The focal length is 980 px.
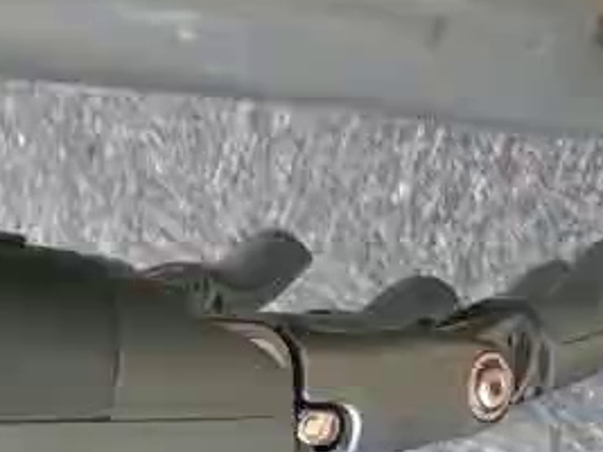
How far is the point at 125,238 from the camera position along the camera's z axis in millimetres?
855

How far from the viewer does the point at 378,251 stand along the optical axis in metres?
0.715

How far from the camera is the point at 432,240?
0.688m

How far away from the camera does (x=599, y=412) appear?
24.77 inches

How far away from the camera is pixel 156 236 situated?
2.739 ft

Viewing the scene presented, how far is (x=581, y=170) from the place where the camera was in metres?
0.621

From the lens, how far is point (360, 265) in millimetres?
724

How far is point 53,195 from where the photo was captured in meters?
0.899

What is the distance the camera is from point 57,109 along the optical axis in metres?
0.885
